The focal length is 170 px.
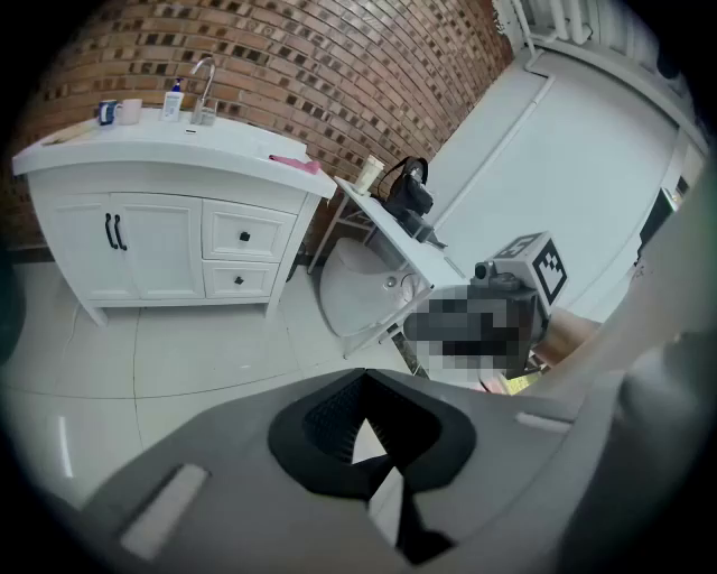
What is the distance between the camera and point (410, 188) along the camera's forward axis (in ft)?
2.887

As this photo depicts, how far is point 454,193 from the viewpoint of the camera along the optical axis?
113.0 cm

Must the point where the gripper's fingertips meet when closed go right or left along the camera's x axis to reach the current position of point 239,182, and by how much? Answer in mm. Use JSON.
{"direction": "left", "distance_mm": 357}

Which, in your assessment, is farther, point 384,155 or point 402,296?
point 384,155

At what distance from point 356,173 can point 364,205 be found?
504 millimetres

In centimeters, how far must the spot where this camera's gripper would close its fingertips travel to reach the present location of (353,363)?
103.5

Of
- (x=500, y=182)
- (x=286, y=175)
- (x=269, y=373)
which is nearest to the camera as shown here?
(x=286, y=175)

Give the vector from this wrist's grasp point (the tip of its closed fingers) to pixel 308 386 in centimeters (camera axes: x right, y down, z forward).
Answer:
(-3.5, -0.1, -3.3)

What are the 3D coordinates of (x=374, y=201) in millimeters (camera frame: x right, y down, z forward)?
(87, -530, 1011)

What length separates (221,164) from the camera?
0.982 ft

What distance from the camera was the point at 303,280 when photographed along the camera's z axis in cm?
123.7

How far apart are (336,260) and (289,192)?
581 mm

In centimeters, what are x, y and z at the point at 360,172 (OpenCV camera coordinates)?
(-0.6, -81.4, 109.2)

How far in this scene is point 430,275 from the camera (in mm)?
639

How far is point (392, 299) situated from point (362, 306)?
0.178 m

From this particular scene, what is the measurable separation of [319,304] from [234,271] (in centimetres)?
67.6

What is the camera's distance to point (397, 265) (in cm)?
144.8

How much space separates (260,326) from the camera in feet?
2.717

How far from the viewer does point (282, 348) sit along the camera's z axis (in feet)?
2.734

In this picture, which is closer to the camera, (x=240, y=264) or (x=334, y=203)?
(x=240, y=264)

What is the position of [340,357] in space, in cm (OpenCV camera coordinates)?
(-13.3, 46.1, 101.3)

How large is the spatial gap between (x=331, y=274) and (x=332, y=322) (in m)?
0.311

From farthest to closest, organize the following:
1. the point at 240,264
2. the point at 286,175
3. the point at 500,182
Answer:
the point at 500,182
the point at 240,264
the point at 286,175

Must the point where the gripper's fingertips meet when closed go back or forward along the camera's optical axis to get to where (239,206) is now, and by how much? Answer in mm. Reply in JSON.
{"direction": "forward", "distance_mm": 320}

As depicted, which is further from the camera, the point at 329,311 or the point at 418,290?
the point at 329,311

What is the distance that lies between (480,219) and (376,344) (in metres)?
1.214

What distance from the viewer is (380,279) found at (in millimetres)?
843
